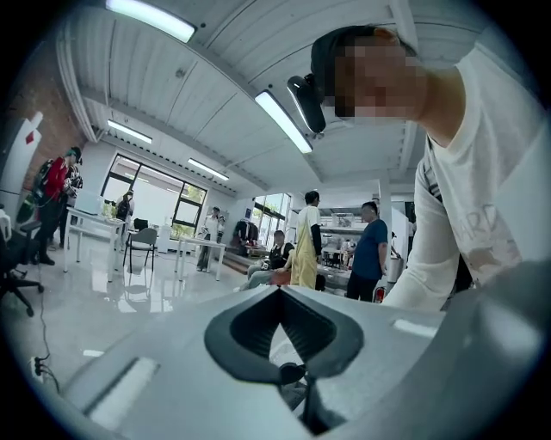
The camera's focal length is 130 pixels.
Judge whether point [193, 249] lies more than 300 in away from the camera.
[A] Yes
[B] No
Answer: [B] No
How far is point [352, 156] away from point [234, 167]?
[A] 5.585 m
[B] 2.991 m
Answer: [B] 2.991 m
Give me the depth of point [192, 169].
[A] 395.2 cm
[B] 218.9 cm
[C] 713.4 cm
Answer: [A] 395.2 cm
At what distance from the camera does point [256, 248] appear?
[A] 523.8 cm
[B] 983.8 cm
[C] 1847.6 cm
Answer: [A] 523.8 cm
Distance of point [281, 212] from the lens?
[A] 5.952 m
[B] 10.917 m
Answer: [A] 5.952 m
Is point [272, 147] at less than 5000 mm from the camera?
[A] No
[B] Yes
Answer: [B] Yes
